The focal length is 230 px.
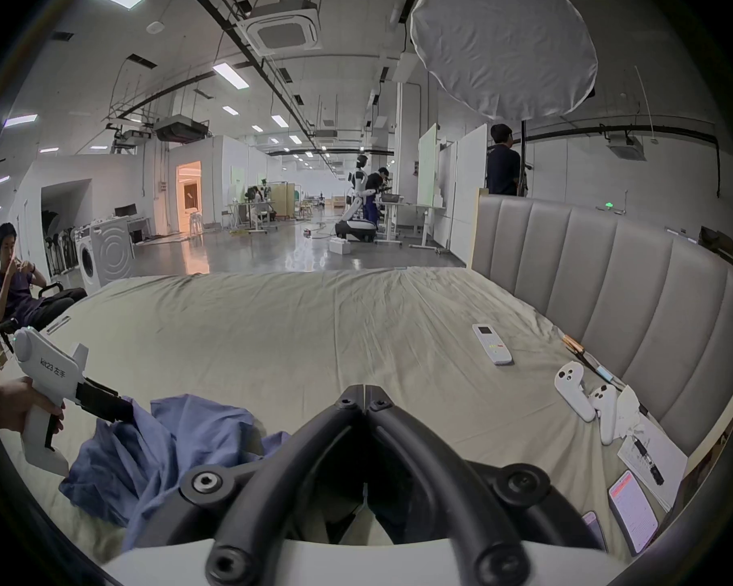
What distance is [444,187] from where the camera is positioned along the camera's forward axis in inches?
135.69

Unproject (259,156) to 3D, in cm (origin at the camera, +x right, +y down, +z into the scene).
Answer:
(-343.8, -436.4, 599.0)

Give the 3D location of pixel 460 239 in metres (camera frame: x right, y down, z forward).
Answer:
(1.285, -0.726, 2.919)

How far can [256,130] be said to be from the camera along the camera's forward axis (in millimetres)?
5615

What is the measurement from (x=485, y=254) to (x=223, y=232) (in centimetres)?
633.1

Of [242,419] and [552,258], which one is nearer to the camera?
[242,419]

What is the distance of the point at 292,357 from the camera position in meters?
0.419

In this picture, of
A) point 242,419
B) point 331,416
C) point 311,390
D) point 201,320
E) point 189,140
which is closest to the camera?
point 331,416

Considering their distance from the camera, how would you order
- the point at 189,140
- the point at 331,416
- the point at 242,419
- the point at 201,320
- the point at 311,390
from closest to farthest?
the point at 331,416 → the point at 242,419 → the point at 311,390 → the point at 201,320 → the point at 189,140

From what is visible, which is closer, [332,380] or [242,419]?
[242,419]

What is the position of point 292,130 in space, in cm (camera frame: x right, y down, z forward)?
(-239.3, -521.7, 590.9)

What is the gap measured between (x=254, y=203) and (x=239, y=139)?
3023 mm

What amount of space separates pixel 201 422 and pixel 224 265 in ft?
10.265

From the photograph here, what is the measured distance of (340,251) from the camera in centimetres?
310.2

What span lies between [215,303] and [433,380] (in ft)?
2.083

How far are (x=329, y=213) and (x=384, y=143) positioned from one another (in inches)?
110.96

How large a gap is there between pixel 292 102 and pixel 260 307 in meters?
7.718

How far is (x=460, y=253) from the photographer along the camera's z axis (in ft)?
9.642

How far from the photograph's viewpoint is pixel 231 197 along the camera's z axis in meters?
5.753

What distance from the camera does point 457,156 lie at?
275.7cm

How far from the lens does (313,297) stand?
2.213ft

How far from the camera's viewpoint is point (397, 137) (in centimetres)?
494.0

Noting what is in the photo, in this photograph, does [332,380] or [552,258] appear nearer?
[332,380]
